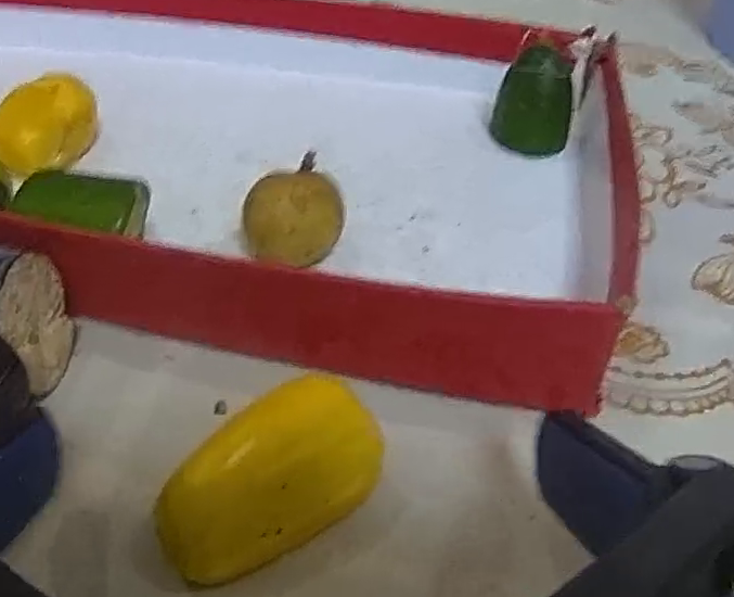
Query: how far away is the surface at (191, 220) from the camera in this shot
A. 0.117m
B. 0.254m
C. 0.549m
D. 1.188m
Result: B.
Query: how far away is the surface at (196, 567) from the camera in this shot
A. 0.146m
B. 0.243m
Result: A.
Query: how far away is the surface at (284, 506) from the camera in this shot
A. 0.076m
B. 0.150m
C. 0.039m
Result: B.
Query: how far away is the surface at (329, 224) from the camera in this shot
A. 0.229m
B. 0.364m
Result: A.
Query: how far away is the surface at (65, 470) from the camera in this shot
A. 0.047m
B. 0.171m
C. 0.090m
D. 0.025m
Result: B.
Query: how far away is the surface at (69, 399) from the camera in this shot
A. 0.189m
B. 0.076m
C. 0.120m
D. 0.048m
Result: A.
